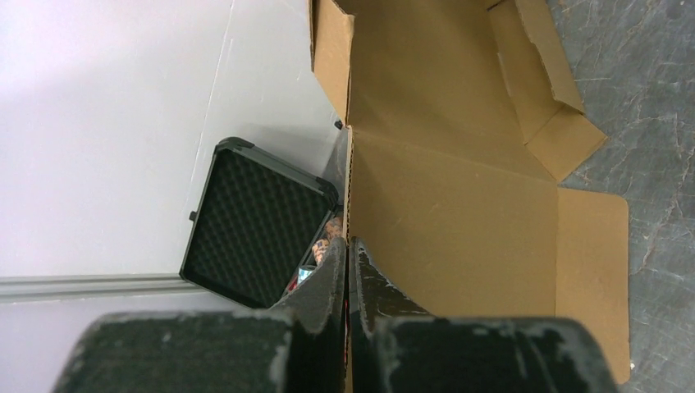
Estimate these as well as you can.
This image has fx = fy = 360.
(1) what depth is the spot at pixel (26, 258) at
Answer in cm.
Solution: Approx. 58.8 centimetres
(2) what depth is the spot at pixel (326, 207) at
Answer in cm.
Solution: Approx. 59.4 centimetres
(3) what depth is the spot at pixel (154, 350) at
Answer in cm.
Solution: Approx. 3.1 centimetres
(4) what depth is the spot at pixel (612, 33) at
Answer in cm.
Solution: Approx. 31.6 centimetres
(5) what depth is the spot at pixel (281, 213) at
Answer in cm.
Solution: Approx. 61.1 centimetres
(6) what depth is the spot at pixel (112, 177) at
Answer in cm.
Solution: Approx. 58.3 centimetres
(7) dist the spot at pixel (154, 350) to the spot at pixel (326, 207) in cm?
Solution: Approx. 56.3 centimetres
